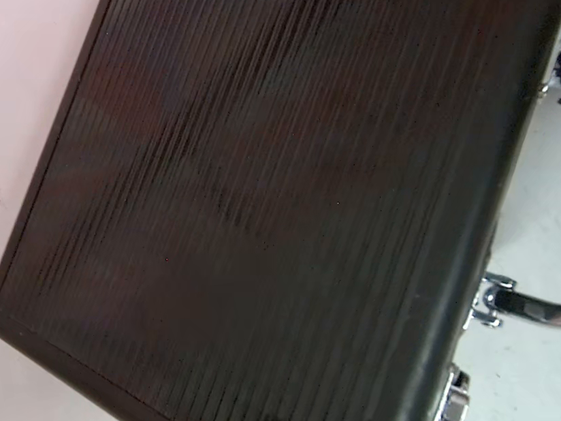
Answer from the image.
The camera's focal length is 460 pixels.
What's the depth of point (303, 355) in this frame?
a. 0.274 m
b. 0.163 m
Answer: b
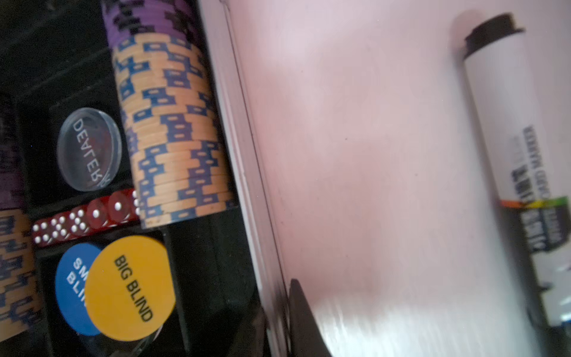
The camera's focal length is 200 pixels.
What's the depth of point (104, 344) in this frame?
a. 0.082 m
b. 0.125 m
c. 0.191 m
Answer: b
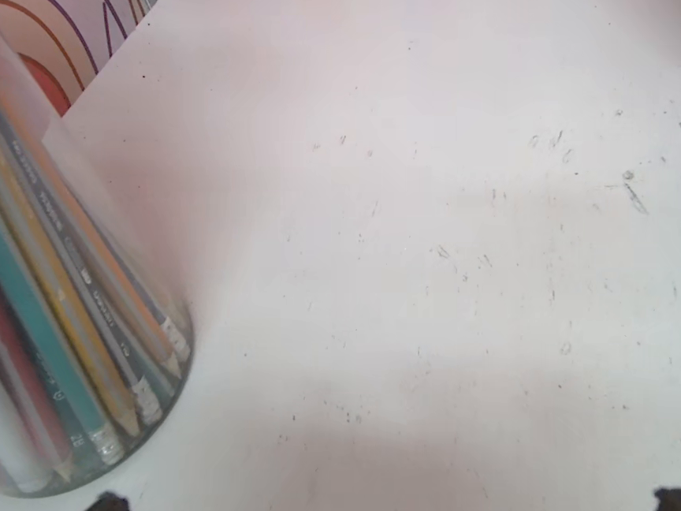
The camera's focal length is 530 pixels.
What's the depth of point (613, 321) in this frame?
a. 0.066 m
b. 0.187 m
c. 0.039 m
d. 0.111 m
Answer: b
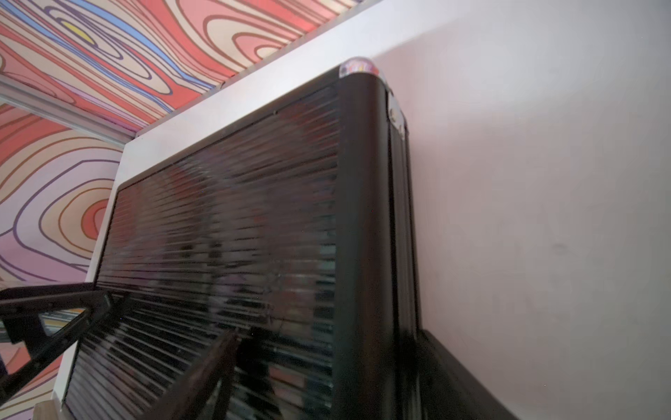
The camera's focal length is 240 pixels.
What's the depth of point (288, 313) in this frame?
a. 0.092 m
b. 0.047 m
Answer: a
